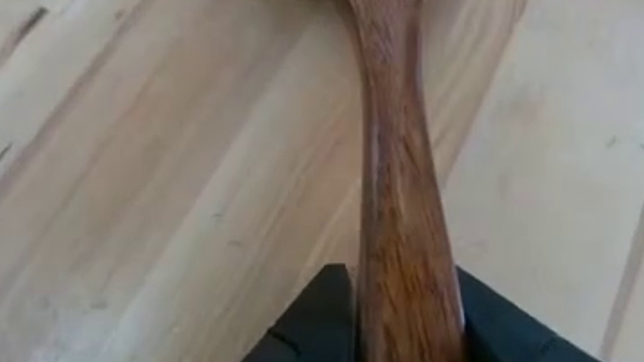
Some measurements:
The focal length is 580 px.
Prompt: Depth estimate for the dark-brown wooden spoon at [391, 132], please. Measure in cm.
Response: The dark-brown wooden spoon at [391, 132] sits about 10.2 centimetres away.

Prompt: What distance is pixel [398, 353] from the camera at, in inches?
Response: Around 3.2 inches.

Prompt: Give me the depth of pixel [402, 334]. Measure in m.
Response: It's 0.083 metres away.

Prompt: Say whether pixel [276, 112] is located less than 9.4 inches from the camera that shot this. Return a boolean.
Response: True

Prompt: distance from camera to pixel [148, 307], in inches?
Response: I'd say 4.3 inches.

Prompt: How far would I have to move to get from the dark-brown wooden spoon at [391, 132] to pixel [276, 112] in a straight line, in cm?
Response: Approximately 3.3 centimetres.

